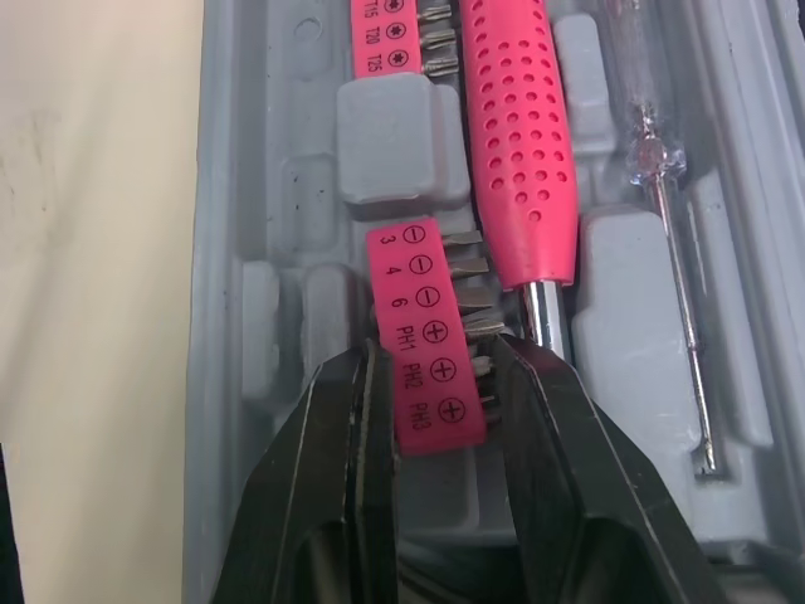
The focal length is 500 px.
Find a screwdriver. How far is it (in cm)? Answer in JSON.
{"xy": [523, 170], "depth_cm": 10.2}
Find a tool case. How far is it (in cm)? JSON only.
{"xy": [283, 220], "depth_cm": 12.2}
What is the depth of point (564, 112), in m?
0.108
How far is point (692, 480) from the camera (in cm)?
9.1
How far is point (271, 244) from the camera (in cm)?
12.0
